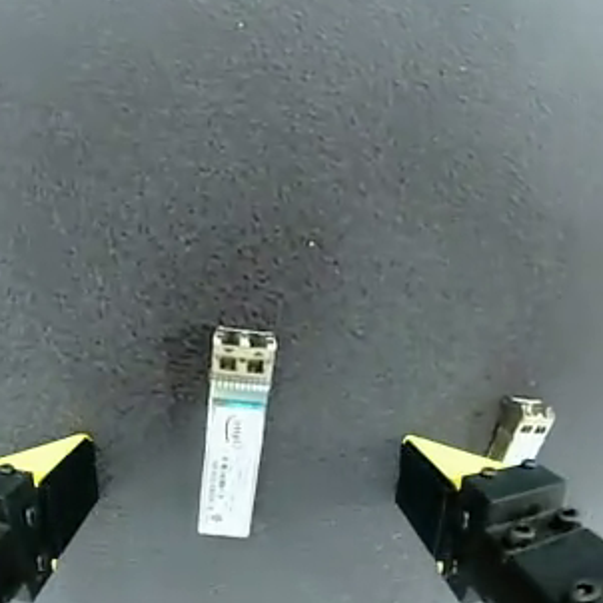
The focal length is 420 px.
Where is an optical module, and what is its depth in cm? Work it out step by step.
Location: (236, 436)
Edge pixels: (206, 429), (261, 436)
Apparent span = √((261 − 206)² + (436 − 429)²) = 55 px
True span ≈ 1.3 cm
Distance = focal length × true span ÷ apparent span = 420 × 1.3 ÷ 55 = 9.9 cm
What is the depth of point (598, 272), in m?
0.104
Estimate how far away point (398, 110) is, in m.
0.099
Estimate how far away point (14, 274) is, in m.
0.100
